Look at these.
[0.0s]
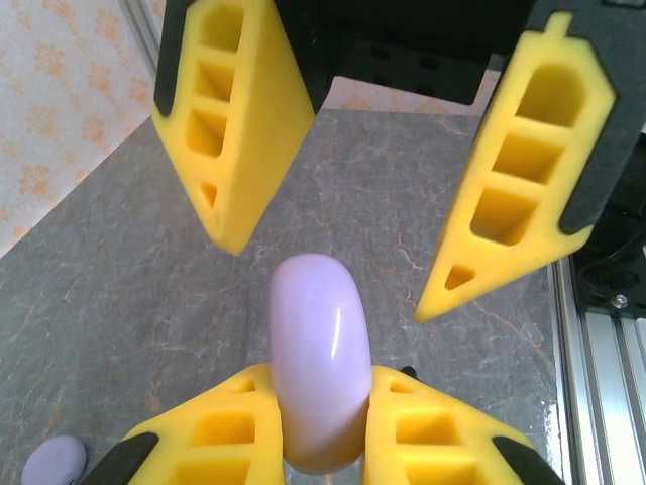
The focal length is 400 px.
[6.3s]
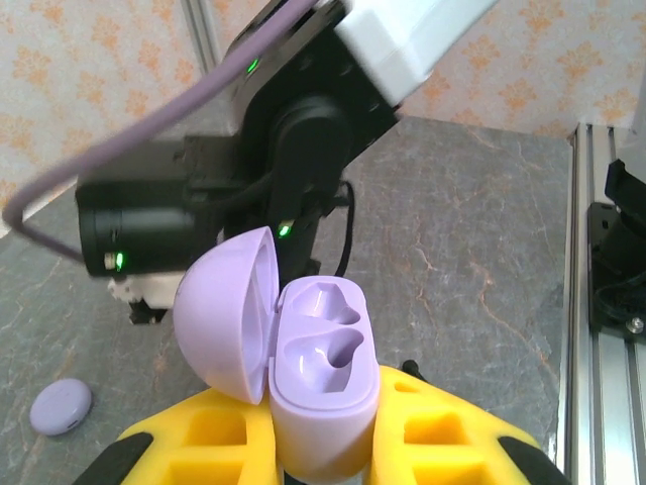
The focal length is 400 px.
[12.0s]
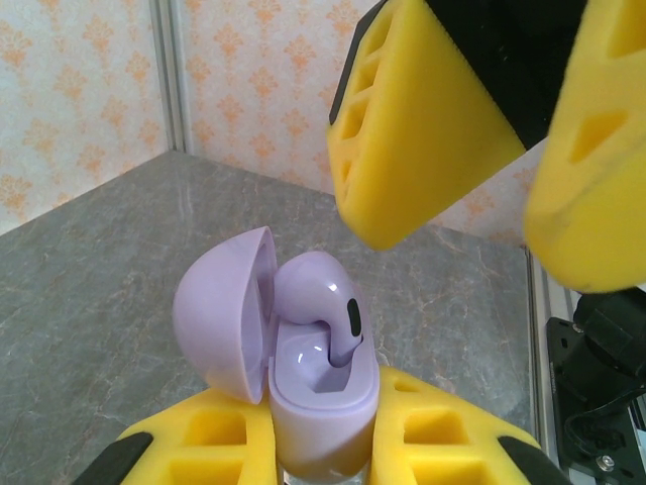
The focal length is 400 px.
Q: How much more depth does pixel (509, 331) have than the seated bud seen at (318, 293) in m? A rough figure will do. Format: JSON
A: {"value_m": 0.42}
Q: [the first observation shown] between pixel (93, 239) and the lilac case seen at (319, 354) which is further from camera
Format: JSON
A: {"value": "pixel (93, 239)"}
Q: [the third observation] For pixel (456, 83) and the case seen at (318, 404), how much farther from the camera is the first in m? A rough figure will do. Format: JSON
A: {"value_m": 0.04}
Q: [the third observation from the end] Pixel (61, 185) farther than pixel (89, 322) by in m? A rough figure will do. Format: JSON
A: {"value_m": 0.20}
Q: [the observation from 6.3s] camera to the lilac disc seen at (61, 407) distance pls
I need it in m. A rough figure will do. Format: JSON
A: {"value_m": 0.35}
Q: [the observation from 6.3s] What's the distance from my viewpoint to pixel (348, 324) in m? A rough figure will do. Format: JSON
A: {"value_m": 0.09}
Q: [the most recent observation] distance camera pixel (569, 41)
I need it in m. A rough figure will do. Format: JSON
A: {"value_m": 0.11}
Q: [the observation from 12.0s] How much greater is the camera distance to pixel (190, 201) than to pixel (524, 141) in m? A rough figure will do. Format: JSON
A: {"value_m": 0.55}
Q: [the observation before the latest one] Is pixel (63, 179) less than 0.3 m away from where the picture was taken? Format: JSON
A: {"value": true}
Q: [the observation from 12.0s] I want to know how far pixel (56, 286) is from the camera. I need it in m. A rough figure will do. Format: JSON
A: {"value_m": 0.48}
